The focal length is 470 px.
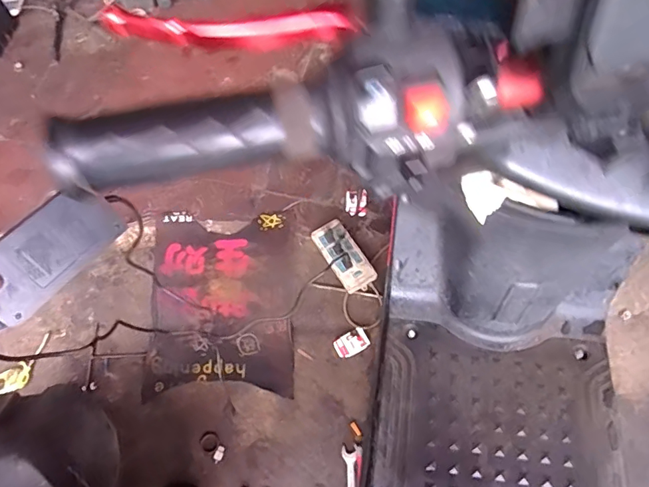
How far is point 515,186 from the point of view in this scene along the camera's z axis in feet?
1.521

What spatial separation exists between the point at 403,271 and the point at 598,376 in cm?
36.1

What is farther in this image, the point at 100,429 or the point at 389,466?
the point at 100,429

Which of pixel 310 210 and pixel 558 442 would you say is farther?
pixel 310 210

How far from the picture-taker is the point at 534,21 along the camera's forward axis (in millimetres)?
139

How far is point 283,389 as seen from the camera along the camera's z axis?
1.147 meters

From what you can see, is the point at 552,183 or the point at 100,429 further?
the point at 100,429

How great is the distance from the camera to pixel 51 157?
0.187m

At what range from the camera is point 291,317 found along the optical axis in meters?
1.190

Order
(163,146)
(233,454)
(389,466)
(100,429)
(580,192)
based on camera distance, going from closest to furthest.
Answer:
(163,146) < (580,192) < (389,466) < (100,429) < (233,454)

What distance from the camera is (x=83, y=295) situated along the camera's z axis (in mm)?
1234

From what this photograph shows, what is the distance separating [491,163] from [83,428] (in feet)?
3.086

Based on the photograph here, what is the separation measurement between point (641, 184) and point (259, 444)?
0.995 m

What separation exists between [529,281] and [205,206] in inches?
36.22

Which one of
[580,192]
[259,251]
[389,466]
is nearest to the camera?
[580,192]

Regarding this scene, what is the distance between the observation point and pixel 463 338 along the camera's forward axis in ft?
2.682

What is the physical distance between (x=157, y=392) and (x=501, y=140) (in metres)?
1.055

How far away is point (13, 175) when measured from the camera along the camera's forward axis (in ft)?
4.592

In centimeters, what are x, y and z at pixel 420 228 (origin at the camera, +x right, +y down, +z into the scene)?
(15.9, -2.5, 77.4)

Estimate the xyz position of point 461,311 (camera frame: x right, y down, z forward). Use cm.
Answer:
(23.6, 11.6, 80.4)

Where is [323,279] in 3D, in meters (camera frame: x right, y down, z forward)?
(-0.003, 0.093, 1.195)

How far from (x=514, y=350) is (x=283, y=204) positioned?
73.2 cm

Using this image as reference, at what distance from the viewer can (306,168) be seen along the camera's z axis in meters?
1.325
